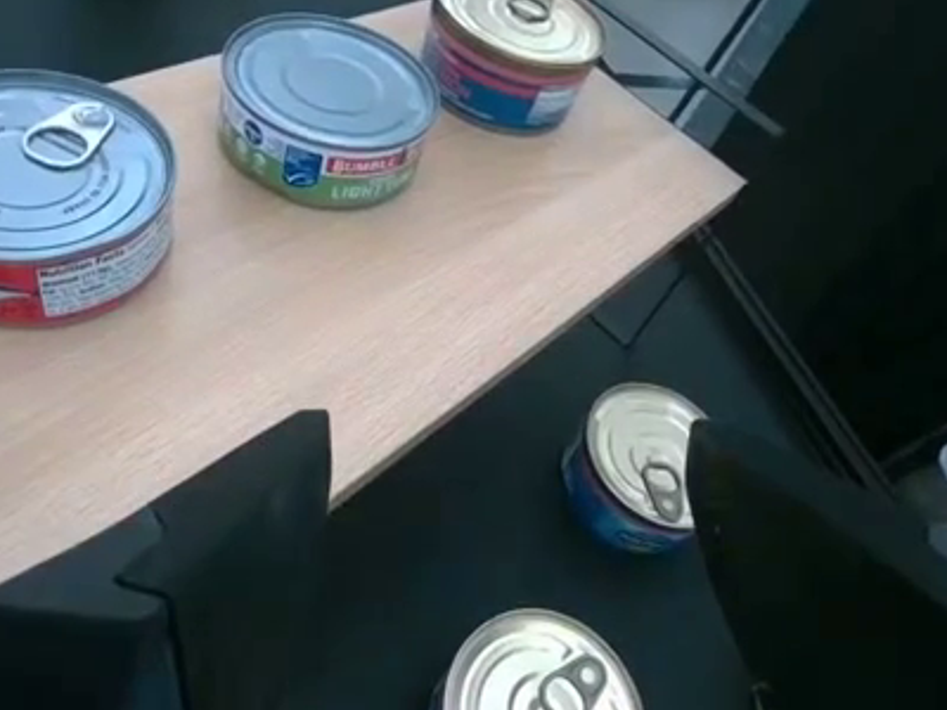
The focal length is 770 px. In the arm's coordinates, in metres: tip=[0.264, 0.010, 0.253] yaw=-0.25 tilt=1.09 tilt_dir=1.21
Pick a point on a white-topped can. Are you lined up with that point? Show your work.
White-topped can: pixel (538, 675)
Going straight down, the gripper lands at: (388, 685)
Gap right in the picture: about 0.077 m
Gap up in the picture: about 0.037 m
Picture right, in the arm's axes = (cos(yaw), sin(yaw)) = (cos(-0.25), sin(-0.25)) = (0.969, -0.247)
Picture up, in the arm's axes = (-sin(yaw), cos(yaw)) = (0.247, 0.969)
Move = gap right * picture right + gap up * picture up = 0.077 * (0.969, -0.247) + 0.037 * (0.247, 0.969) = (0.084, 0.017) m
Goal = tip + move = (0.264, 0.010) + (0.084, 0.017) = (0.348, 0.027) m
Length of the move = sqrt(0.084^2 + 0.017^2) = 0.086 m
Lined up (within 0.02 m)? 0.086 >= 0.02, so no
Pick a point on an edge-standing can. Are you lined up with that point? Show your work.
Edge-standing can: pixel (626, 453)
Going straight down, the gripper lands at: (388, 685)
Gap right in the picture: about 0.136 m
Gap up in the picture: about 0.151 m
Picture right, in the arm's axes = (cos(yaw), sin(yaw)) = (cos(-0.25), sin(-0.25)) = (0.969, -0.247)
Picture up, in the arm's axes = (-sin(yaw), cos(yaw)) = (0.247, 0.969)
Move = gap right * picture right + gap up * picture up = 0.136 * (0.969, -0.247) + 0.151 * (0.247, 0.969) = (0.169, 0.113) m
Goal = tip + move = (0.264, 0.010) + (0.169, 0.113) = (0.433, 0.123) m
Length of the move = sqrt(0.169^2 + 0.113^2) = 0.203 m
Lined up (within 0.02 m)? 0.203 >= 0.02, so no
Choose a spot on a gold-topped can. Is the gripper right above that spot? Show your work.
Gold-topped can: pixel (517, 27)
Going straight down, the gripper lands at: (388, 685)
Gap right in the picture: about 0.040 m
Gap up in the picture: about 0.275 m
Picture right, in the arm's axes = (cos(yaw), sin(yaw)) = (cos(-0.25), sin(-0.25)) = (0.969, -0.247)
Picture up, in the arm's axes = (-sin(yaw), cos(yaw)) = (0.247, 0.969)
Move = gap right * picture right + gap up * picture up = 0.040 * (0.969, -0.247) + 0.275 * (0.247, 0.969) = (0.107, 0.257) m
Goal = tip + move = (0.264, 0.010) + (0.107, 0.257) = (0.371, 0.267) m
Length of the move = sqrt(0.107^2 + 0.257^2) = 0.278 m
Lined up (within 0.02 m)? 0.278 >= 0.02, so no
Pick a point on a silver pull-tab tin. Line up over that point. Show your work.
Silver pull-tab tin: pixel (74, 131)
Going straight down, the gripper lands at: (388, 685)
Gap right in the picture: about -0.117 m
Gap up in the picture: about 0.150 m
Picture right, in the arm's axes = (cos(yaw), sin(yaw)) = (cos(-0.25), sin(-0.25)) = (0.969, -0.247)
Picture up, in the arm's axes = (-sin(yaw), cos(yaw)) = (0.247, 0.969)
Move = gap right * picture right + gap up * picture up = -0.117 * (0.969, -0.247) + 0.150 * (0.247, 0.969) = (-0.076, 0.174) m
Goal = tip + move = (0.264, 0.010) + (-0.076, 0.174) = (0.188, 0.184) m
Length of the move = sqrt((-0.076)^2 + 0.174^2) = 0.190 m
Lined up before the move (within 0.02 m)? 0.190 >= 0.02, so no
